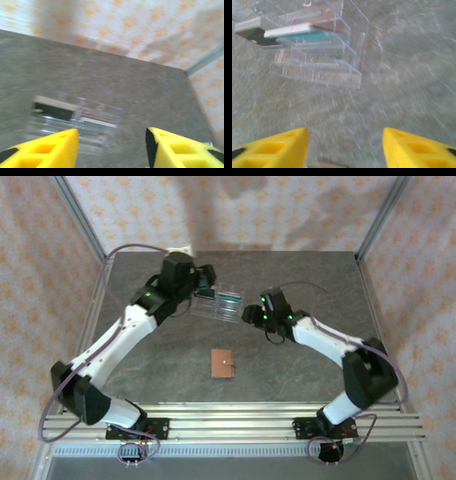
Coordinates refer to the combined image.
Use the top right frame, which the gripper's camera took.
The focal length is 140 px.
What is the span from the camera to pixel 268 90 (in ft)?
1.119

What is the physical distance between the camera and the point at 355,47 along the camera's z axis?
21.3cm

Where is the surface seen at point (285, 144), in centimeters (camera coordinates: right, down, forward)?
(-3.0, 3.1, 6.8)

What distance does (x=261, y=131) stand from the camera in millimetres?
346

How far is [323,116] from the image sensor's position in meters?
0.240

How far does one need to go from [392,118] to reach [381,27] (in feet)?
0.415

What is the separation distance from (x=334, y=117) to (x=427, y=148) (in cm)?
17.2

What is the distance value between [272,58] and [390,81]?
295 mm

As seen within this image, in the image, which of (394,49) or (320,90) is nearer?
(394,49)

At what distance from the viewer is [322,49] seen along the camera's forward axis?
0.251m

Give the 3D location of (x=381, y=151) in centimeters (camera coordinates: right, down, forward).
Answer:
(4.8, 9.1, 18.2)

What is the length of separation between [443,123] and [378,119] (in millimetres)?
73

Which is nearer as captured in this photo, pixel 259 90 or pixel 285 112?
pixel 285 112

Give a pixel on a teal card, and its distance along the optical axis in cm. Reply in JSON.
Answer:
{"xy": [307, 36], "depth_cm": 15.7}

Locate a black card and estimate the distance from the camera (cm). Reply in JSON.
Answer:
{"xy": [258, 38], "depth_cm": 22.3}

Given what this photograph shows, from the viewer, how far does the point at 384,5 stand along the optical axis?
192mm

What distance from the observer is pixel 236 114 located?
0.434m

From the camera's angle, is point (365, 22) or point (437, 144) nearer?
point (437, 144)

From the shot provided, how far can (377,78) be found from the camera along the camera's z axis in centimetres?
19.1
